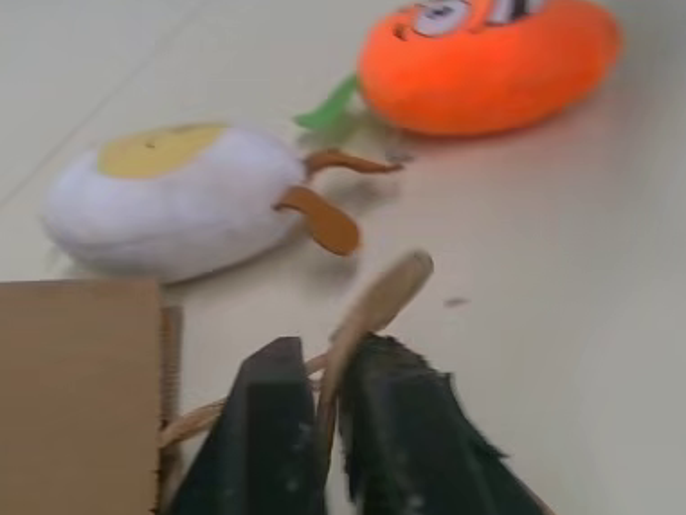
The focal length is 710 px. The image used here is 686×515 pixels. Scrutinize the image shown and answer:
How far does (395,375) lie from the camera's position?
0.08m

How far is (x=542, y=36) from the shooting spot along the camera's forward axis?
0.25m

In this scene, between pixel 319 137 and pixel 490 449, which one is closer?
pixel 490 449

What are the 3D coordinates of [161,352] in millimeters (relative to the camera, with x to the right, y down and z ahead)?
(-51, 26, 194)

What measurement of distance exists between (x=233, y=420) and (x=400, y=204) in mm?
185

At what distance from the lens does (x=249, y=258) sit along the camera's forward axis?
23.7 centimetres

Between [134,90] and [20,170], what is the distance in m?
0.08

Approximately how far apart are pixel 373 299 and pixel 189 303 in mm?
134

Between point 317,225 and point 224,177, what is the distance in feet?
0.11

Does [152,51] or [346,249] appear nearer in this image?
[346,249]

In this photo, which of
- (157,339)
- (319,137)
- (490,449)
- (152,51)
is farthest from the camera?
(152,51)

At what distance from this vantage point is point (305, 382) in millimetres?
76

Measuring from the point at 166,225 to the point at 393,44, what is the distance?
4.32 inches

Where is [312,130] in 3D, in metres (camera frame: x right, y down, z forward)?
(-0.013, -0.051, 0.293)

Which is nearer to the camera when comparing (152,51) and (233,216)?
(233,216)

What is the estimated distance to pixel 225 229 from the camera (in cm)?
21.8

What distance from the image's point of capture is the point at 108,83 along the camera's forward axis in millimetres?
411

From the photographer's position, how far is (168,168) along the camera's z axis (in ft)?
0.72

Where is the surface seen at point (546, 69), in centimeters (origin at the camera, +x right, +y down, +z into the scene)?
(6.7, -6.3, 25.0)

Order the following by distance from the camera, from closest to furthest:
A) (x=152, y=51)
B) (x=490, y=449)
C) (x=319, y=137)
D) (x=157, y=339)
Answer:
1. (x=490, y=449)
2. (x=157, y=339)
3. (x=319, y=137)
4. (x=152, y=51)

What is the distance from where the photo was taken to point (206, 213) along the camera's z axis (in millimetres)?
216

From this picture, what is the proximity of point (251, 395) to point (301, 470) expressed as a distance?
0.039 ft

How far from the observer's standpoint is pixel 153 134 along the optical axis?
0.771ft
